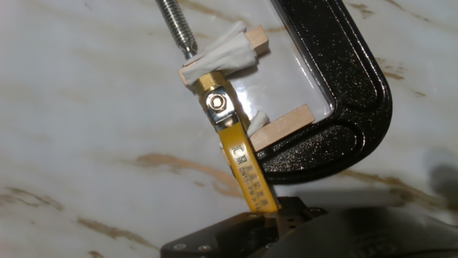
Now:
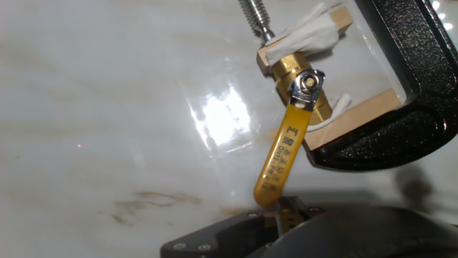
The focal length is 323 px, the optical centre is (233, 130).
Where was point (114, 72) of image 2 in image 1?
[12, 73]
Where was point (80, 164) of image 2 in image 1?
out of view
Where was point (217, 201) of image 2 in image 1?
[77, 211]
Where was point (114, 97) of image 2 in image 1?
[7, 96]
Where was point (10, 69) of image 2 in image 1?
out of view
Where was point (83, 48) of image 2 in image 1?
out of view
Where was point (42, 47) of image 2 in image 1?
out of view
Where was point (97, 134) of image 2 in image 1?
out of view
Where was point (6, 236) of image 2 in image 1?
out of view
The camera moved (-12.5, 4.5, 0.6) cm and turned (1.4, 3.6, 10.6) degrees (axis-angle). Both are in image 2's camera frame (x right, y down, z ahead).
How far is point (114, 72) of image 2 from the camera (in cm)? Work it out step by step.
Match in image 1: (12, 73)
Lens distortion: small
Without the rotation = (12, 73) rotated by (-1.4, -3.6, -10.6) degrees = (-25, 124)
Shift in x = -25 − 114 = -139 px
Pixels from centre = -25 − 233 = -258 px
Depth = (focal length × move right − pixels from centre × move ahead) ÷ shift = (323 × (-12.5) − (-258) × 0.6) ÷ (-139) = (-4037.5 − (-154.8)) ÷ (-139) = -3882.7 ÷ (-139) = 27.9 cm
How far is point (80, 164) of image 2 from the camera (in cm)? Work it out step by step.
Match in image 1: out of view, so can't triangulate
Estimated depth ≈ 27.4 cm
